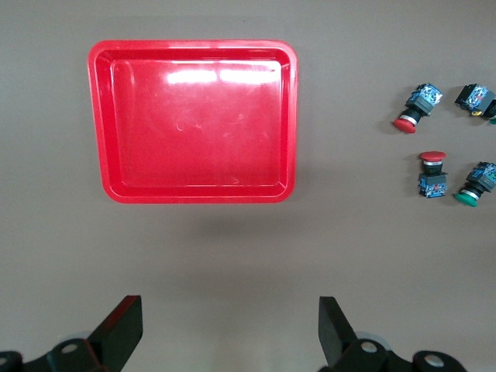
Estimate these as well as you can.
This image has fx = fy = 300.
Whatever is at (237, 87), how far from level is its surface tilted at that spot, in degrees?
0

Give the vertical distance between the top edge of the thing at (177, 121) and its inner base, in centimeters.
3

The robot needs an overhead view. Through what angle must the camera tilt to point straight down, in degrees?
14

